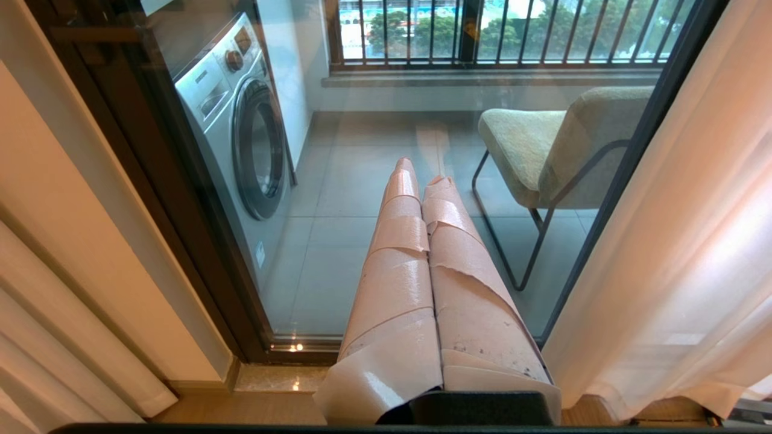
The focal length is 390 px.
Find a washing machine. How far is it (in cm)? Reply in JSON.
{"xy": [226, 92], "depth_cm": 72.8}
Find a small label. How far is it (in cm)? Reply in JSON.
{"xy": [261, 249], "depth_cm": 104.5}
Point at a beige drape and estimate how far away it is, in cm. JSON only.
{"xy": [663, 330], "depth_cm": 85.7}
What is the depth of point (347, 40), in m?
0.66
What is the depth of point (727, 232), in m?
0.65
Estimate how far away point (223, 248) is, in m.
0.92
